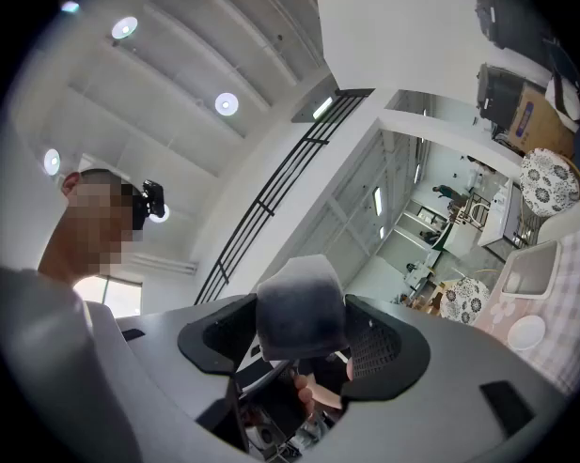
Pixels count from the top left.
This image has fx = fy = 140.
**Distance of the spot at <347, 182> from the lens, in feet? Just the number.**
7

**Find the distance between the spot at <194, 261> and the camera. [feet] Just the number.**
12

**What distance separates the spot at <273, 224> from the spot at <347, 182>, in feet? Just the number.**
5

